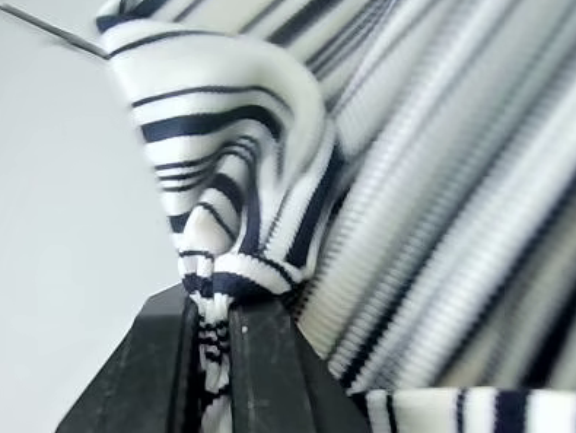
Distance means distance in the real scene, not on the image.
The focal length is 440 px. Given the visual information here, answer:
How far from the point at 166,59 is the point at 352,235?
49mm

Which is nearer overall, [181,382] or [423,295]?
[181,382]

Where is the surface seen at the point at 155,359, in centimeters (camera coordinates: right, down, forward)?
(-2.0, 2.1, 6.3)

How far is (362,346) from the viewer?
0.09 metres

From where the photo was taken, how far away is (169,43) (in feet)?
0.28

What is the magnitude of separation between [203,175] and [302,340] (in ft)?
0.13

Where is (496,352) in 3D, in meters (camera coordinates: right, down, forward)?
(0.040, 0.027, 0.090)

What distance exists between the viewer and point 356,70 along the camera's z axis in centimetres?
10.0

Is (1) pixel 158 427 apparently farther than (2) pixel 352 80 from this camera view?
No

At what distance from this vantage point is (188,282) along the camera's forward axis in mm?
79

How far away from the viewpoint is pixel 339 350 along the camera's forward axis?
9.1 cm

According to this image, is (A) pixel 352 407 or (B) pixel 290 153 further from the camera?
(B) pixel 290 153

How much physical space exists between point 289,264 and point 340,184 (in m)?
0.02

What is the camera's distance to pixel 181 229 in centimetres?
8.6

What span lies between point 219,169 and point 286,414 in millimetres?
49

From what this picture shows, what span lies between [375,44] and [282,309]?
0.06m

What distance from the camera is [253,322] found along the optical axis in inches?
2.76

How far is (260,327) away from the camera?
6.9cm

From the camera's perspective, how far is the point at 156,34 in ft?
0.29

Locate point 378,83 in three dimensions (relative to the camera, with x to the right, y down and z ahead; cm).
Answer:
(1.8, -2.6, 9.6)
